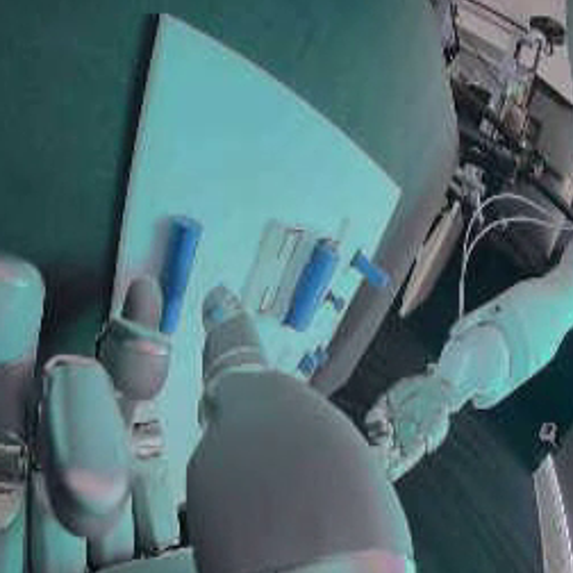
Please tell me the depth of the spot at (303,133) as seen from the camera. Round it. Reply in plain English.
Maybe 20 cm.
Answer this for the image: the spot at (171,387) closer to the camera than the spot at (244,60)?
nope
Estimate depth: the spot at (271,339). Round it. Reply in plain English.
29 cm, roughly.
